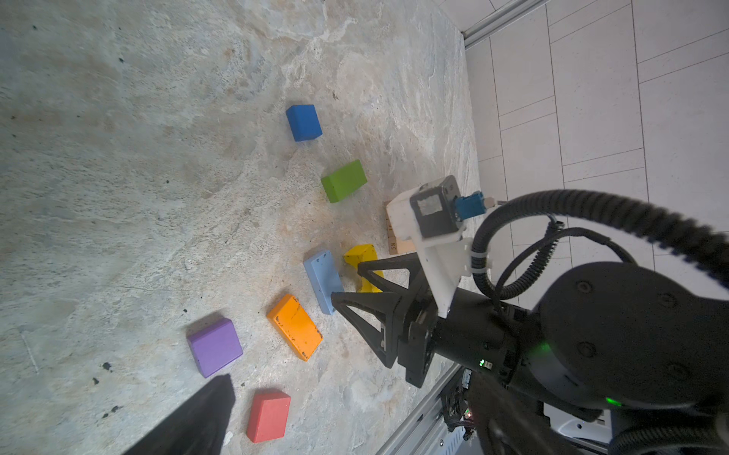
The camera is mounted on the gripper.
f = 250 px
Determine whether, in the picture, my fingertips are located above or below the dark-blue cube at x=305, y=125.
In the picture, the fingertips are below the dark-blue cube at x=305, y=125.

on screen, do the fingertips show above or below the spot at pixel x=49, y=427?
The fingertips appear above the spot at pixel x=49, y=427 in the picture.

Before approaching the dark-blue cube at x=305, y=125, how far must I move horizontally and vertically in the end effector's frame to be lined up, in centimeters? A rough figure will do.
To center the dark-blue cube at x=305, y=125 on the tool axis, the gripper moves 5 cm to the left and 7 cm up.

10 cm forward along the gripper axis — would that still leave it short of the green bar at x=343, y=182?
Yes.

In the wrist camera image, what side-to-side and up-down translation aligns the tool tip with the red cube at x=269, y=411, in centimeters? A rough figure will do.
Shift it 7 cm to the left and 13 cm down.

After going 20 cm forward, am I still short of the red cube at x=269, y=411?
No.

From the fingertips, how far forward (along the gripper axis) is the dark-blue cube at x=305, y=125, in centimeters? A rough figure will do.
Something like 23 cm.

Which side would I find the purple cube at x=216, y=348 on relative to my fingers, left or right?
Going by the photo, left.

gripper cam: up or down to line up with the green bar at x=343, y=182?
Head up to aim at the green bar at x=343, y=182.

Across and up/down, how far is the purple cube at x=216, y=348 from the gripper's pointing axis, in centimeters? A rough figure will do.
In the end effector's frame, pointing the fingers straight at the purple cube at x=216, y=348 calls for a shift of 10 cm to the left and 7 cm down.

